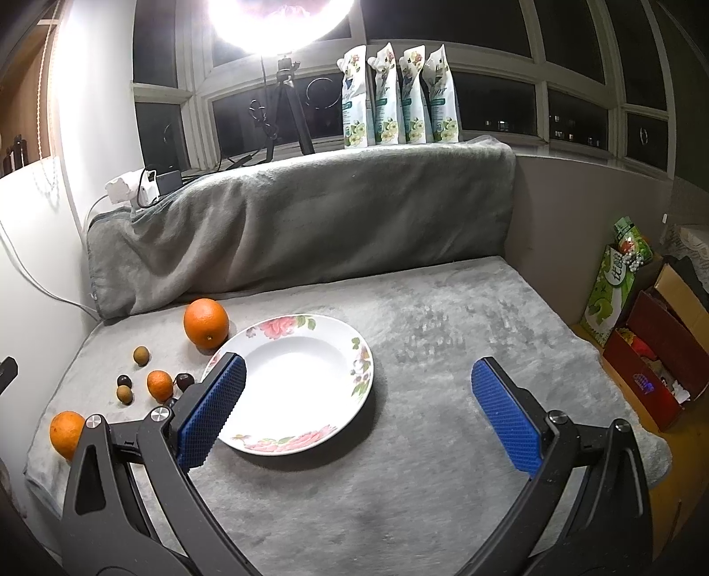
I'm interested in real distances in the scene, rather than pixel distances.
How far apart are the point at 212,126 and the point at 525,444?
1.31 meters

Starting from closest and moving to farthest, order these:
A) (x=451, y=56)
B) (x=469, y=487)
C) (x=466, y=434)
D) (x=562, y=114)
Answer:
1. (x=469, y=487)
2. (x=466, y=434)
3. (x=451, y=56)
4. (x=562, y=114)

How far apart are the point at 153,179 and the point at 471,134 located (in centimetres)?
117.1

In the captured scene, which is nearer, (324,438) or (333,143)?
(324,438)

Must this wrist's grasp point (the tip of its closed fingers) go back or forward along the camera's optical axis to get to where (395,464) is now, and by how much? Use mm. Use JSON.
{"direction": "forward", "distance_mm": 49}

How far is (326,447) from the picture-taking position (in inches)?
7.79

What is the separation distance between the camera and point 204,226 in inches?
14.66

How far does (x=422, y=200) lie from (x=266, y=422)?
350 mm

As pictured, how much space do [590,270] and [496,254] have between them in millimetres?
332

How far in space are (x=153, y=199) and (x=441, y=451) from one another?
557 mm

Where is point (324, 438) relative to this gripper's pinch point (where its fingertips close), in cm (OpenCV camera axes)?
(-2.5, 8.3, 5.0)

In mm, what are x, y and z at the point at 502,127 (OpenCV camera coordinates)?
(684, -715, 1003)

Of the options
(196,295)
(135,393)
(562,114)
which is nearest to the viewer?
(135,393)

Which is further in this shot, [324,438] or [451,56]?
[451,56]

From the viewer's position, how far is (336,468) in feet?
0.59

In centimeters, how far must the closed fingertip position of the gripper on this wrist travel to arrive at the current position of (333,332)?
16.9

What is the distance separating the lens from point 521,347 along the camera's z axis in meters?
0.26

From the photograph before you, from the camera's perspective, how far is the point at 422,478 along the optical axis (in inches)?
6.42

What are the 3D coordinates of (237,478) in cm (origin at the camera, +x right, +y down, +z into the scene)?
(-10.2, 16.9, 17.0)

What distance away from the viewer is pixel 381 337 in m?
0.31

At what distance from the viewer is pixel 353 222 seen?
0.40 meters

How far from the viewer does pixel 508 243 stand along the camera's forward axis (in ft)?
1.42

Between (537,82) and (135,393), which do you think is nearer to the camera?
(135,393)

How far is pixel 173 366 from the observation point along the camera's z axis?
11.66 inches

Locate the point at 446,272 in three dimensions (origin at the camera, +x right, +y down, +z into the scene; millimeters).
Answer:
(140, -12, 413)

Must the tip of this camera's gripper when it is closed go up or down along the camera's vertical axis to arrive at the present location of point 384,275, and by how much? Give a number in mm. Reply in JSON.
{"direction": "up", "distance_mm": 43}

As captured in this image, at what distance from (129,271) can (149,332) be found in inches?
5.39
